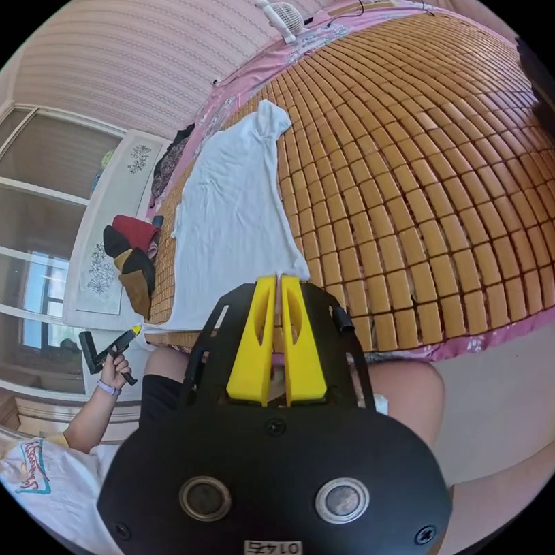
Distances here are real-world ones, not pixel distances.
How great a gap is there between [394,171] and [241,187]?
0.308 meters

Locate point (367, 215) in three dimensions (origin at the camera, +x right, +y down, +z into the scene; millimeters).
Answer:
(103, -71, 199)

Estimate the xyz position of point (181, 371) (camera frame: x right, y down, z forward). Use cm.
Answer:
(-28.9, 28.4, 49.4)

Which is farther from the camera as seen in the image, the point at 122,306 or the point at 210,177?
the point at 122,306

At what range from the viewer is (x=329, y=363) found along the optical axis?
6.7 cm

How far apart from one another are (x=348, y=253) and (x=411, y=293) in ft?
0.268

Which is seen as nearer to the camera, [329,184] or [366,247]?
[366,247]

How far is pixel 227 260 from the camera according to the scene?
363mm

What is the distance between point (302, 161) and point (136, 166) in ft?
5.830

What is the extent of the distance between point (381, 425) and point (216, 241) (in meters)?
0.422

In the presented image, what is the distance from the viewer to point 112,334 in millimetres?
968

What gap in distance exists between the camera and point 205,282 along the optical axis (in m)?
0.410

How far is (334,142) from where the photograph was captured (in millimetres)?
240

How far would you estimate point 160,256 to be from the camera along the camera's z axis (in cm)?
75.1

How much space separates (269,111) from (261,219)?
306 millimetres

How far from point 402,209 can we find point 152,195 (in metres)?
1.649

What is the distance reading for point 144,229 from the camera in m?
0.764

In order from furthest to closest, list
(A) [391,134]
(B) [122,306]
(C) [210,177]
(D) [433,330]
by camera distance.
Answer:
1. (B) [122,306]
2. (C) [210,177]
3. (A) [391,134]
4. (D) [433,330]

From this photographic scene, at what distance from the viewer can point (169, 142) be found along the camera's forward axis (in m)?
1.471

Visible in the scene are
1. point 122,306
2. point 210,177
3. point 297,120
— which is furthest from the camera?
point 122,306

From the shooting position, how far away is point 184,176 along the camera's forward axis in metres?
0.764

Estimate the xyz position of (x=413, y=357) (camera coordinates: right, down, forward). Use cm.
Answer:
(14.6, 8.5, 16.3)
